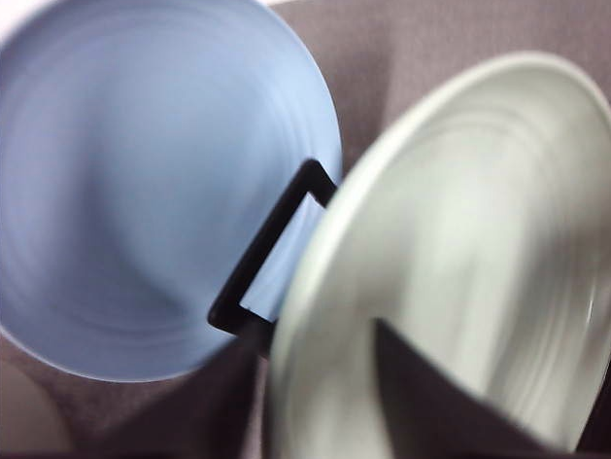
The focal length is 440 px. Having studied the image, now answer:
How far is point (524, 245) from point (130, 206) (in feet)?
0.63

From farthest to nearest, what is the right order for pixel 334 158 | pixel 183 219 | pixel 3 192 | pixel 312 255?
pixel 334 158 > pixel 183 219 > pixel 3 192 > pixel 312 255

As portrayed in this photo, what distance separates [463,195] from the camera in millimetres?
161

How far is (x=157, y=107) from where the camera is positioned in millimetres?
226

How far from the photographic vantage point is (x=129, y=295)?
23.6 centimetres

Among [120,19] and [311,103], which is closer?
[120,19]

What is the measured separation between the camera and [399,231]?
5.62 inches

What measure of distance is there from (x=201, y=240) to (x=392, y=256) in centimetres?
14.7

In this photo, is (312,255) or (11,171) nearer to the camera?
(312,255)

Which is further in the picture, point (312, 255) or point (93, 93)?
point (93, 93)

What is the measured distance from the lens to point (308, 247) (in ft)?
0.33

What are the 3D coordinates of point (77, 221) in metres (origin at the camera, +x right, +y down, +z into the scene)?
(-0.108, -0.004, 0.212)

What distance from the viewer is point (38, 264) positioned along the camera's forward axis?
7.85 inches

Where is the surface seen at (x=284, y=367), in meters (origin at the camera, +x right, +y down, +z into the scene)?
(-0.004, 0.029, 0.093)

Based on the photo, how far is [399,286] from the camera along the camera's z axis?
0.486 feet

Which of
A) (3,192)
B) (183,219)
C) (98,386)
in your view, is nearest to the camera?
(3,192)

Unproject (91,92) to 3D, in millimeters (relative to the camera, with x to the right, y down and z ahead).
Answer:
(-98, -63, 204)

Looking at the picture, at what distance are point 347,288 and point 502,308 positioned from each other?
0.10m

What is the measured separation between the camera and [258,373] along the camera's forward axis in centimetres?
11.9

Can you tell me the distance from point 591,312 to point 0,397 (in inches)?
13.25

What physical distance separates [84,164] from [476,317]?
0.19 m

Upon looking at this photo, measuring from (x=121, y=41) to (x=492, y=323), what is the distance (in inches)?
8.21

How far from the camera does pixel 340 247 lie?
0.393 ft
